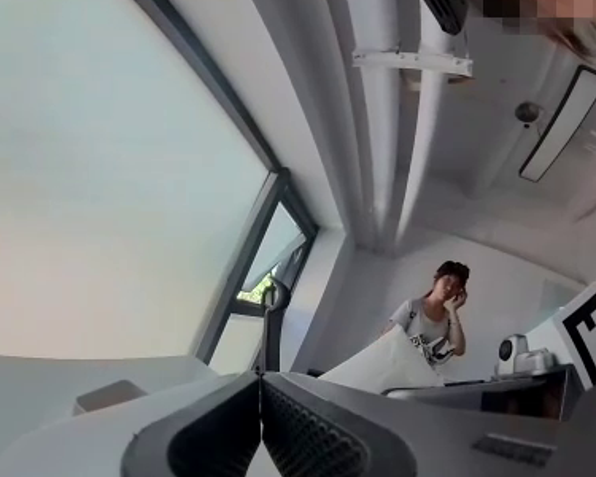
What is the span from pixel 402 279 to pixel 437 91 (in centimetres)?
229.6

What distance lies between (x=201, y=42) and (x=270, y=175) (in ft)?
2.687

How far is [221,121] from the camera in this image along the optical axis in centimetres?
99.8

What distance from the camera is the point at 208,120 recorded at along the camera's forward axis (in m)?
0.927

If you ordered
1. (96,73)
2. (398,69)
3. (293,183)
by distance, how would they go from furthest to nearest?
(293,183) → (398,69) → (96,73)

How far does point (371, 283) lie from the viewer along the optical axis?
281.8 centimetres

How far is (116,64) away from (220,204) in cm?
73.5

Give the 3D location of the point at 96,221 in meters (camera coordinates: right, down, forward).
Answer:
(-0.638, -0.066, 0.605)

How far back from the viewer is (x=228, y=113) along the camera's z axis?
0.991 metres

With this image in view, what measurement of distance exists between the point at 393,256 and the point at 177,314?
8.272 ft

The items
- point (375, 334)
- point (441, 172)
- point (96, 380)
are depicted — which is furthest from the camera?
point (441, 172)

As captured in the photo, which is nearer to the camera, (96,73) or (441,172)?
(96,73)

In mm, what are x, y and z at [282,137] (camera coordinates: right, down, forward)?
(-70, -498, 1137)

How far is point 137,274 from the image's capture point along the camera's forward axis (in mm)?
793

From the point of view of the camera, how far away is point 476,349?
2232 millimetres

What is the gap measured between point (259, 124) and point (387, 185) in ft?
2.957

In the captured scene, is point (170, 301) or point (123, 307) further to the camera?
point (170, 301)

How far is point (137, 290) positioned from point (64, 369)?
21.75 inches

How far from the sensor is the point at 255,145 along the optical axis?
3.938 ft

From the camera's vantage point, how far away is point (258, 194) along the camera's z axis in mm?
1397

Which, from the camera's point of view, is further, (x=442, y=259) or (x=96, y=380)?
(x=442, y=259)

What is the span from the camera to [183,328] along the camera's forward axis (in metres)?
1.096

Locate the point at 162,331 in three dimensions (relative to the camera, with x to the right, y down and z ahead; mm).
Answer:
(-636, 441, 969)
